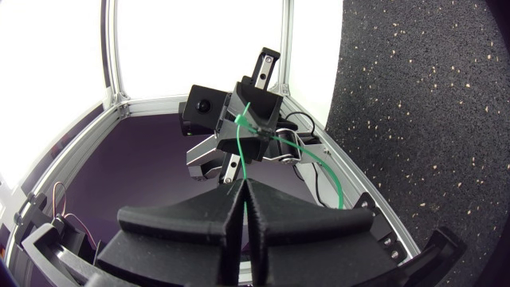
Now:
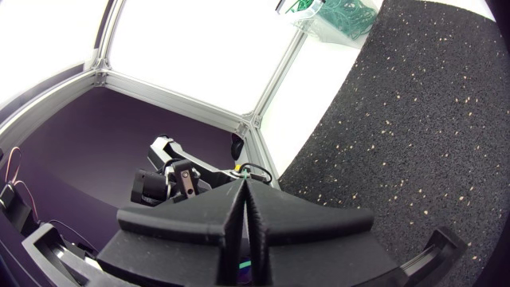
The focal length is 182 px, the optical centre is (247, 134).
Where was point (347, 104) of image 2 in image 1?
[356, 29]
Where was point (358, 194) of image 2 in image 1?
[403, 101]
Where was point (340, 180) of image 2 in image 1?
[381, 97]
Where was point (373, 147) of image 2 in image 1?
[395, 51]
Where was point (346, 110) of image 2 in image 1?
[357, 34]
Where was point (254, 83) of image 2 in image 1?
hidden
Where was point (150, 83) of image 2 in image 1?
[171, 95]
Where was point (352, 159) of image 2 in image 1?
[383, 72]
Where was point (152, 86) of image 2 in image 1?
[175, 96]
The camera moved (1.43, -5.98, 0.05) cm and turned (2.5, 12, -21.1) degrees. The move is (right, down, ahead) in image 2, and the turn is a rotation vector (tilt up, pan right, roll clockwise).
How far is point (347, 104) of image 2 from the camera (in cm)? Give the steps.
In image 1: (356, 29)
Lens distortion: too large to triangulate
Depth: about 34.0 cm
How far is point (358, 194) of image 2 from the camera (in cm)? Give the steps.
In image 1: (403, 101)
Lens distortion: too large to triangulate
Depth: about 25.3 cm
